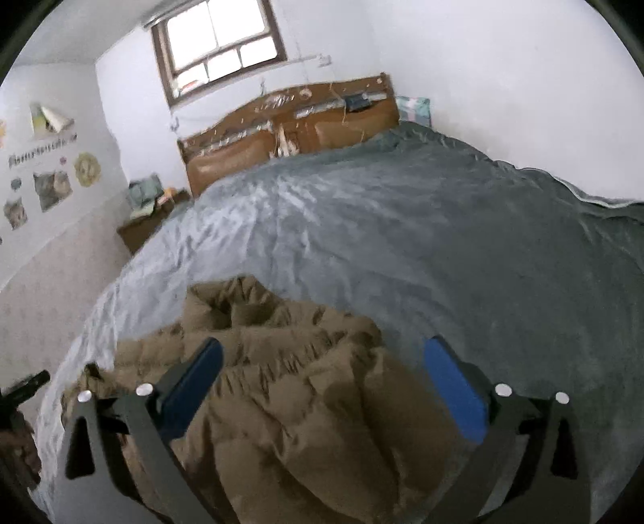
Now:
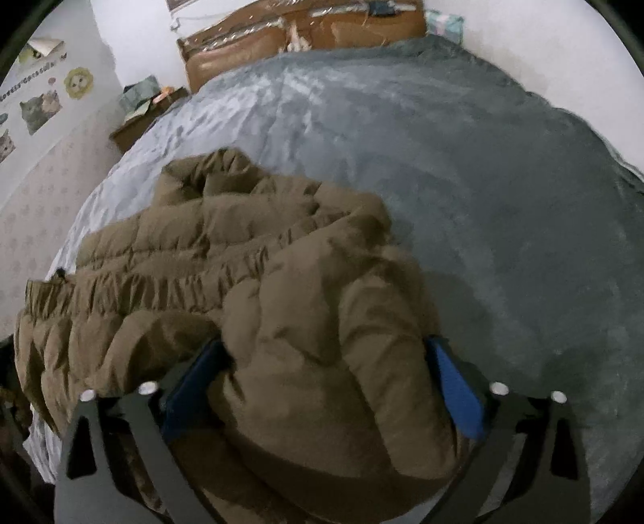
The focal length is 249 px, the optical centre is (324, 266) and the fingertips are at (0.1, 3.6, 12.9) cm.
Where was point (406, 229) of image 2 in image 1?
[394, 336]
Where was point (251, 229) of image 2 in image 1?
[281, 353]
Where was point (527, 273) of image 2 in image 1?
[495, 348]
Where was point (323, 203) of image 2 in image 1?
[330, 329]
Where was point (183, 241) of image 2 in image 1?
[228, 361]
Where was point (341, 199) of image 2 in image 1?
[342, 324]
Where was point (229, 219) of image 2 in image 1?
[264, 348]
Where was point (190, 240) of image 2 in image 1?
[234, 361]
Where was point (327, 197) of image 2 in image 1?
[331, 324]
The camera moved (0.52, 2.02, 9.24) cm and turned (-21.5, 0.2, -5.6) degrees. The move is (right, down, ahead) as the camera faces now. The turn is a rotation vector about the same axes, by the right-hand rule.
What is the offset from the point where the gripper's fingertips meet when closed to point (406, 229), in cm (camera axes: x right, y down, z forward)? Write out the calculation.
In image 1: (394, 336)
Lens distortion: small
With the camera's turn undone = (394, 336) rotated by (21.5, -0.2, 5.6) degrees = (388, 247)
Parallax in x = 388 - 406 = -18 px
Pixels from centre = 388 - 324 = 64 px
Depth = (focal length * move right - pixels from centre * move ahead) / parallax = (249 * 0.52 - 64 * 9.24) / (-18) = (129.48 - 591.36) / (-18) = -461.88 / (-18) = 25.7 cm
Right of the camera ~ 8.9 cm
Down from the camera ~ -4.0 cm
Offset = (right, down, depth) - fingertips = (8.9, -4.0, 25.7) - (0.1, 3.6, 12.9) = (8.8, -7.6, 12.8) cm
Is that point where the fingertips would close? no
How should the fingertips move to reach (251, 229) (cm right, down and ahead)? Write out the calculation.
In image 1: (281, 353)
Lens distortion: small
With the camera's turn undone = (281, 353) rotated by (21.5, -0.2, 5.6) degrees = (279, 252)
Parallax in x = 279 - 251 = 28 px
Pixels from centre = 279 - 324 = -45 px
Depth = (focal length * move right - pixels from centre * move ahead) / parallax = (249 * 0.52 - (-45) * 9.24) / 28 = (129.48 - (-415.8)) / 28 = 545.28 / 28 = 19.5 cm
Right of the camera ~ -5.9 cm
Down from the camera ~ -3.0 cm
Offset = (right, down, depth) - fingertips = (-5.9, -3.0, 19.5) - (0.1, 3.6, 12.9) = (-6.0, -6.6, 6.6) cm
Is that point where the fingertips would close? no
